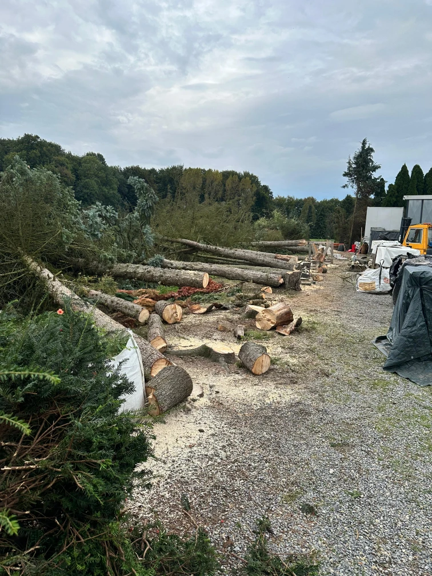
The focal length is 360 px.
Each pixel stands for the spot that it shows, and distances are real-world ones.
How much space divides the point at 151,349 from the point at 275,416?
6.24ft

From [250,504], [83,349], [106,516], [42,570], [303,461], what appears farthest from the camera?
[303,461]

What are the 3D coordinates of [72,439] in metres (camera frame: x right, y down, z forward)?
(-0.59, 0.62, 1.49)

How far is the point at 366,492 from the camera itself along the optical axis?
9.91 ft

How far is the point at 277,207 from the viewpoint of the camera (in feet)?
158

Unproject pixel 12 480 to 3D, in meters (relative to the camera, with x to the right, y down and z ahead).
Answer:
(-0.76, 0.72, 1.34)

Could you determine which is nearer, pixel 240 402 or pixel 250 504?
pixel 250 504

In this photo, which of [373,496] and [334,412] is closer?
[373,496]

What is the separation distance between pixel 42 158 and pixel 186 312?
37.3m

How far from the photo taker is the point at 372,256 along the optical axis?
16.6 m

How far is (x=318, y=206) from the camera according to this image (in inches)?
1886

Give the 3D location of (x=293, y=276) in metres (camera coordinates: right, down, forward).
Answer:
(2.51, -0.36, 11.68)

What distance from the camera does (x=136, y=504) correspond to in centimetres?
281

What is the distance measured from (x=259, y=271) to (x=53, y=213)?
6573 millimetres

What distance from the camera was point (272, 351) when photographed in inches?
251

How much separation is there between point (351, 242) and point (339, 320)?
1067 inches

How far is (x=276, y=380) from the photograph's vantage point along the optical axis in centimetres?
519

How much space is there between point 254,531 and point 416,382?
12.0ft

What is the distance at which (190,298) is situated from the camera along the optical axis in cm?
977

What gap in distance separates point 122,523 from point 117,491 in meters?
0.69

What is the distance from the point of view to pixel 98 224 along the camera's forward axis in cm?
996

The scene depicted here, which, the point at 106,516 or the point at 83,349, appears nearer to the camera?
the point at 106,516

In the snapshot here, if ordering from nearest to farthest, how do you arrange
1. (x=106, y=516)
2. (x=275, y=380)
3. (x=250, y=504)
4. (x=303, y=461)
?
(x=106, y=516) → (x=250, y=504) → (x=303, y=461) → (x=275, y=380)
